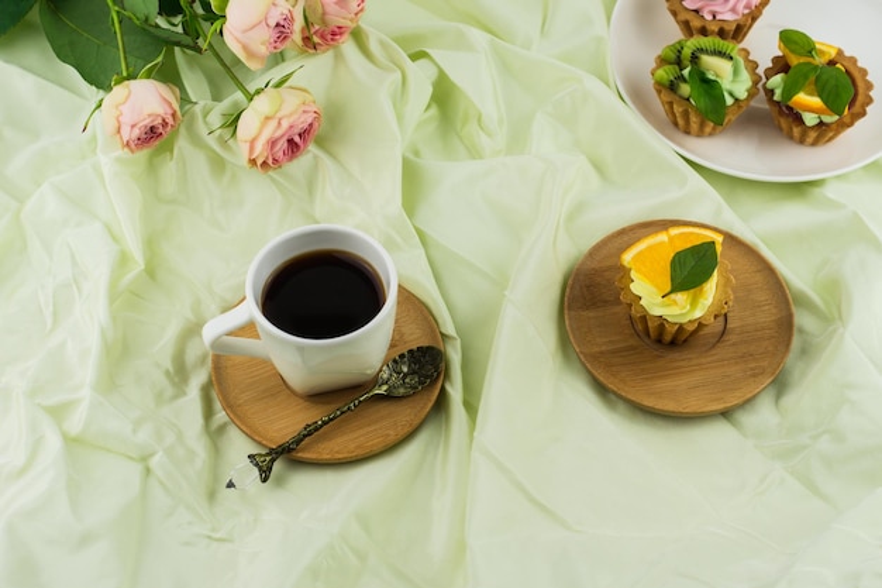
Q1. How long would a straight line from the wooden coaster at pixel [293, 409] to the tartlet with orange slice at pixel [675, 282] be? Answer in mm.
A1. roughly 213 millimetres

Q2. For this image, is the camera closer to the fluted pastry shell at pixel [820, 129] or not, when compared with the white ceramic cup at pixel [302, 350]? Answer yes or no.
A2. no

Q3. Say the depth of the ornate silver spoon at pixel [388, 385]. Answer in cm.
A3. roughly 85.3 centimetres

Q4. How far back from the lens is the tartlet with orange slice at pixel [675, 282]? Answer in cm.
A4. roughly 84.6 centimetres

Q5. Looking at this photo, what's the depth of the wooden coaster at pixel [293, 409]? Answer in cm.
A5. roughly 85.4 centimetres

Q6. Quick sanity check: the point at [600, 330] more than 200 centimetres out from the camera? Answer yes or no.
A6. no

